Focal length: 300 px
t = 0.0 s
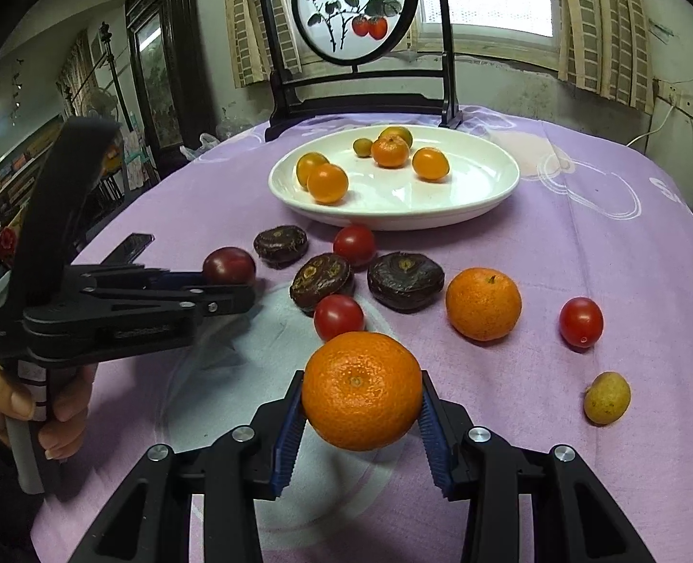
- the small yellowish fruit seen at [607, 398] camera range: 3.7 inches
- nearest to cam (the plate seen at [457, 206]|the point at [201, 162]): the plate seen at [457, 206]
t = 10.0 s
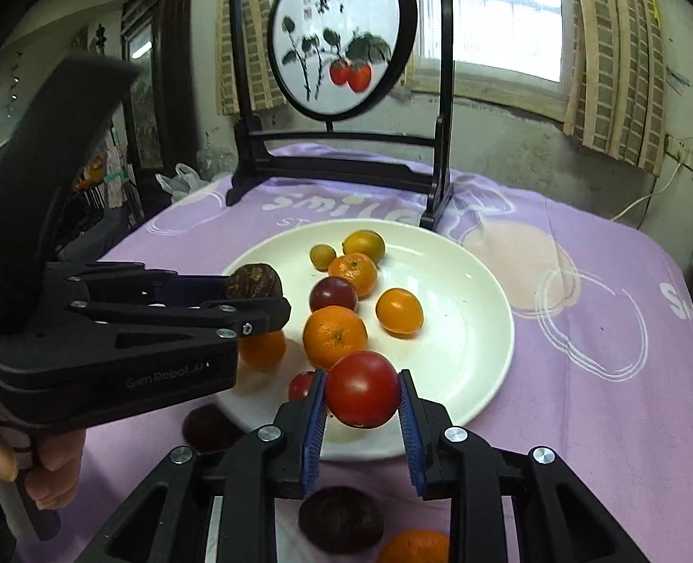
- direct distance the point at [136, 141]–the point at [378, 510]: 77.7 inches
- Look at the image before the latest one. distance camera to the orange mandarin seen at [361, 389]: 3.6 inches
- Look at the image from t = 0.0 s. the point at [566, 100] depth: 26.0 inches
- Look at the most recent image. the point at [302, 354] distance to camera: 8.8 inches
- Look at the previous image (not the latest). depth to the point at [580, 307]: 5.2 inches
